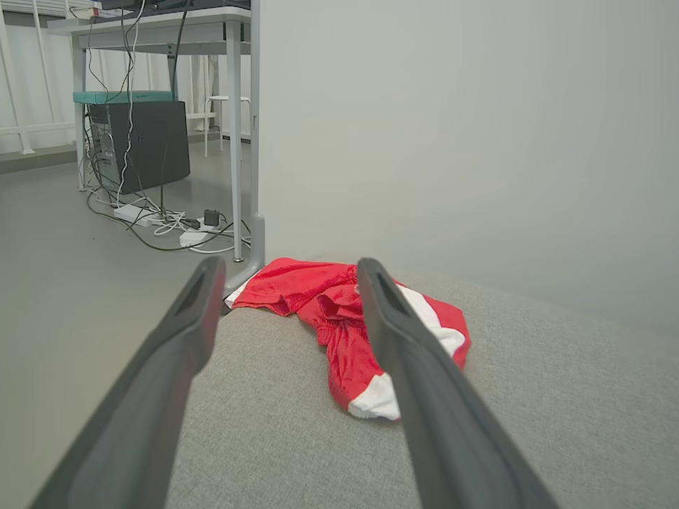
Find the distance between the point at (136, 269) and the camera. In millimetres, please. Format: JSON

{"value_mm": 1124}

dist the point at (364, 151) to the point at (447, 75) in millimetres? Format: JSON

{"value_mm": 217}

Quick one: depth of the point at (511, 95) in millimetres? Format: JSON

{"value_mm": 626}

